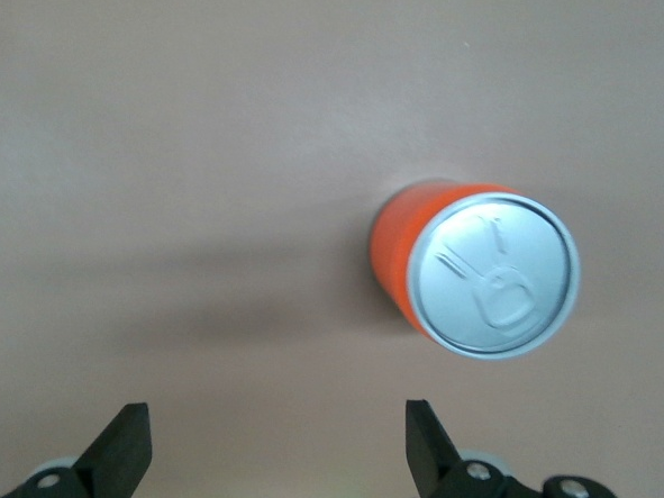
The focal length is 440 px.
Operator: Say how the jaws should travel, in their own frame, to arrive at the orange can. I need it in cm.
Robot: 17.7 to the right, 1.8 up, 25.9 forward
